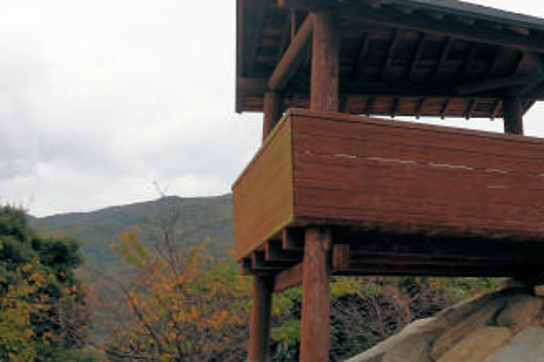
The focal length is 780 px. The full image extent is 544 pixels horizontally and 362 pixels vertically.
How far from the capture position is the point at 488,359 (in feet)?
37.2

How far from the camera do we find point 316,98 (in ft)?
37.0

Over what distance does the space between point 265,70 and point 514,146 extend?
6349 millimetres

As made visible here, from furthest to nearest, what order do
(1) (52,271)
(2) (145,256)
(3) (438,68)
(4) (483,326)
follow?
(1) (52,271) → (2) (145,256) → (3) (438,68) → (4) (483,326)

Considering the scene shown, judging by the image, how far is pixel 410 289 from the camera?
2762cm

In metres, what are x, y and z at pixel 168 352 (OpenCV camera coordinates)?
(-3.20, 5.44, 25.40)

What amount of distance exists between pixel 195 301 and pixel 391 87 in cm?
1276

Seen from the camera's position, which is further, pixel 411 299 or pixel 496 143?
pixel 411 299

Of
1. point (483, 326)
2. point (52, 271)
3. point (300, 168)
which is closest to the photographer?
point (300, 168)

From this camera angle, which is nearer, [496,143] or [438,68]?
[496,143]

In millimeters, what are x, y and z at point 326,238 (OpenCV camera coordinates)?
(788, 810, 11061)

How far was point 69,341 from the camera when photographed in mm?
31373

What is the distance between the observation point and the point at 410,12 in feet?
38.8

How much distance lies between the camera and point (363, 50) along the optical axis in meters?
14.7

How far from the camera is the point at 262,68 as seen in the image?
16.5m

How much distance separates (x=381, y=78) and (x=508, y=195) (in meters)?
5.08

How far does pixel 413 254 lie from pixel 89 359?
78.4 feet

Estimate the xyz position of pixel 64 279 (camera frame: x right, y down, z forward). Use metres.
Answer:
(-8.67, 4.18, 34.57)

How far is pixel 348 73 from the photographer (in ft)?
51.6

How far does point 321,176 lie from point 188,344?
15.8m

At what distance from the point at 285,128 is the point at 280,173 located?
0.75 meters

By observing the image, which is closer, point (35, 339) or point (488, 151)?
point (488, 151)

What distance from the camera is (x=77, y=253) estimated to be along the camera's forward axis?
35.7 metres
